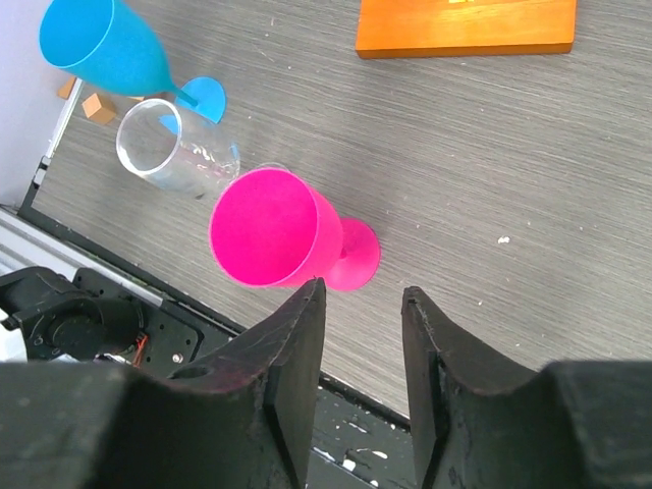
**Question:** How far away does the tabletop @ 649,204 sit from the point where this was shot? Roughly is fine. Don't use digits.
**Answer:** Thirty-five centimetres

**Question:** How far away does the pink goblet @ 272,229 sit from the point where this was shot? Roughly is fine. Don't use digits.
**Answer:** Thirty-six centimetres

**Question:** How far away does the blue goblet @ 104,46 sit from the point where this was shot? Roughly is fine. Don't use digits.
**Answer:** Thirty-nine centimetres

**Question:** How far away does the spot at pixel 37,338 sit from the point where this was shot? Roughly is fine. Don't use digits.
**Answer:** Forty centimetres

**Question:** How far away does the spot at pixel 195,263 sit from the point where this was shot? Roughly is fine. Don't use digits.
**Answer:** Fifty-two centimetres

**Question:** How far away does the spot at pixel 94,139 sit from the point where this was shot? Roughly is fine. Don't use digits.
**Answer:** Sixty-one centimetres

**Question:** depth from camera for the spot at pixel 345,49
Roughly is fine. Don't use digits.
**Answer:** Forty-nine centimetres

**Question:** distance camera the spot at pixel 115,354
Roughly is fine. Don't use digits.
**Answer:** Fifty-one centimetres

